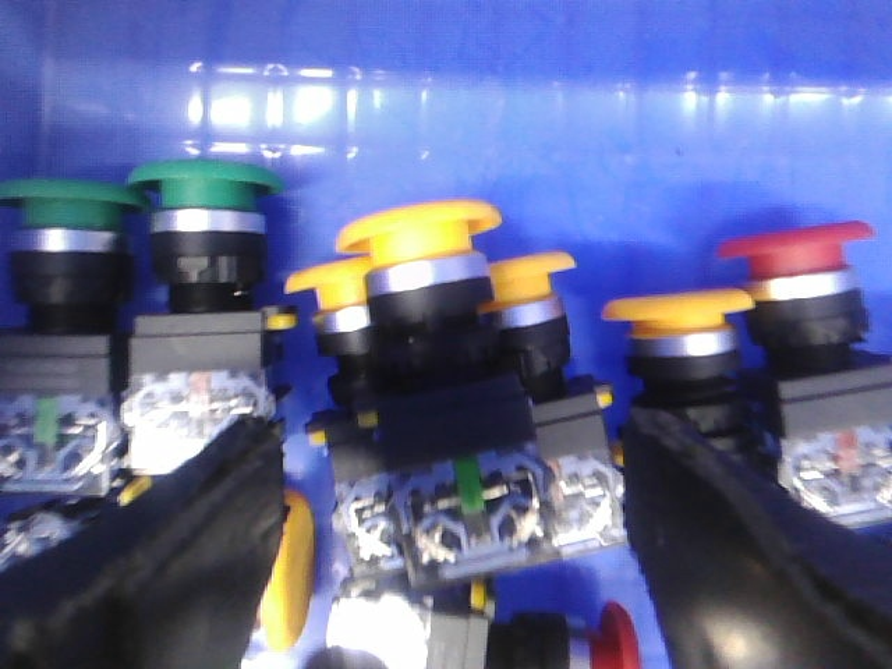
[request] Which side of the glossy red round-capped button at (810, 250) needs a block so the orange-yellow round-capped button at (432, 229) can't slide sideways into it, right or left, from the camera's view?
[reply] left
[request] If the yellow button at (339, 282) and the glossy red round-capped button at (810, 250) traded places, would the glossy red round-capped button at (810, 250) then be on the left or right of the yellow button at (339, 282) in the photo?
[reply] left
